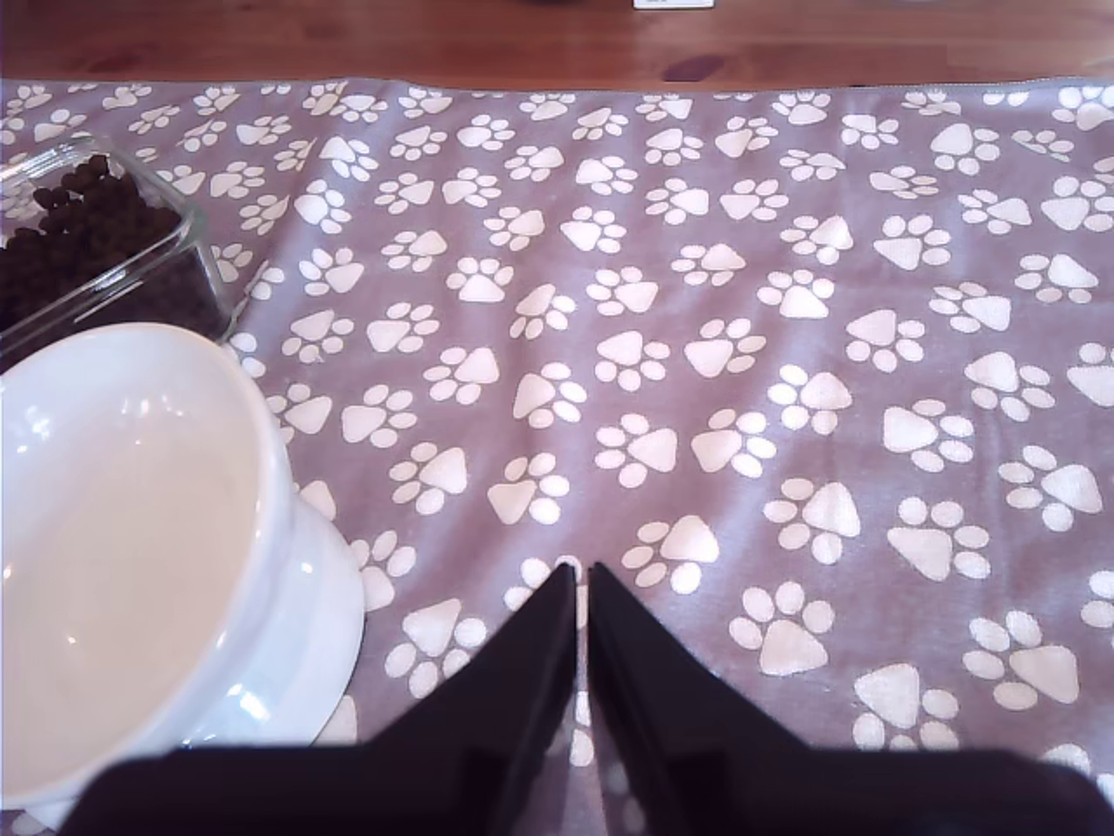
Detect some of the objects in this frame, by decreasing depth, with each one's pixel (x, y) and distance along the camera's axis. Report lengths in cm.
dark brown pellet: [167, 218], 33.2 cm
clear glass container: [176, 281], 31.8 cm
white ceramic bowl: [167, 582], 22.7 cm

